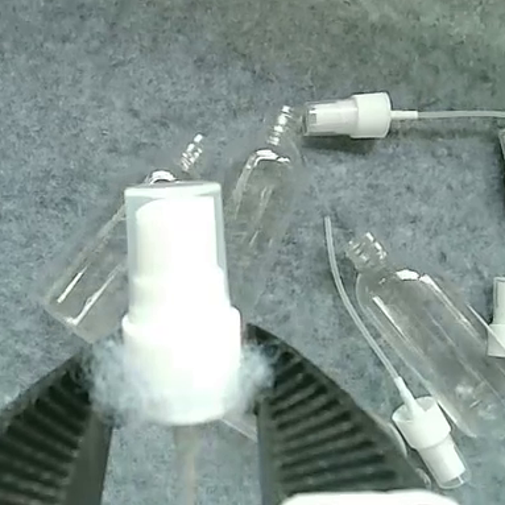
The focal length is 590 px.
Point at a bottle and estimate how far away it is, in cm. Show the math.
Location: (430, 327)
Edge pixels: (402, 361), (468, 306)
Apparent size = √((468 - 402)² + (361 - 306)²) = 86 px
True size ≈ 4.6 cm
Depth = focal length × true size / apparent size = 590 × 4.6 / 86 = 31.6 cm
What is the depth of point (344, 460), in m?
0.092
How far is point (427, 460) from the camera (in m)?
0.295
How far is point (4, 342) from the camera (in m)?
0.303
